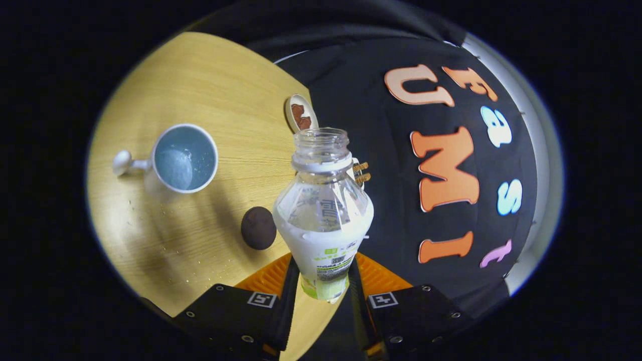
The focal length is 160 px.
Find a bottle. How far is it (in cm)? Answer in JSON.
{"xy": [323, 210], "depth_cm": 7.9}
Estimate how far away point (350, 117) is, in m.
0.673
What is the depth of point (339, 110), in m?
0.690
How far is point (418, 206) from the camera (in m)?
0.582
